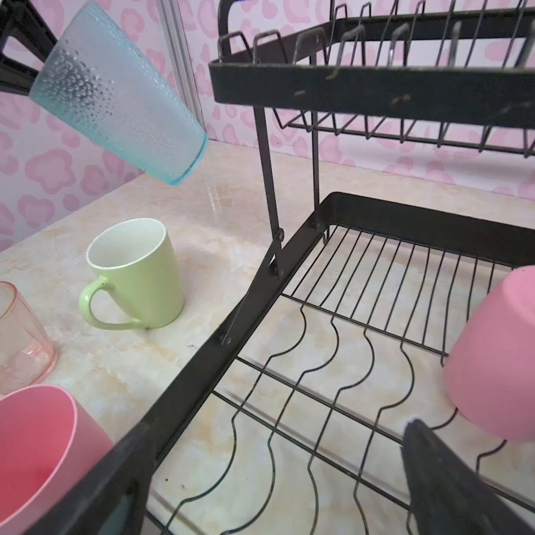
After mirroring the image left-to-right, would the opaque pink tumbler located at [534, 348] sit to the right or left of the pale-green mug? Left
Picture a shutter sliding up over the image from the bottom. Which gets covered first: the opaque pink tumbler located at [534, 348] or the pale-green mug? The opaque pink tumbler
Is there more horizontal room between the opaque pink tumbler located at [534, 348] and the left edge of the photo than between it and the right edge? Yes
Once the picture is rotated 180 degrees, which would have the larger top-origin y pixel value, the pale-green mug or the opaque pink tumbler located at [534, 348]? The pale-green mug
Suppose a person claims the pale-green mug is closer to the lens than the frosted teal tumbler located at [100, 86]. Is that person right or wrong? Wrong
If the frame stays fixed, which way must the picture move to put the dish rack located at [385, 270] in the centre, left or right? Left
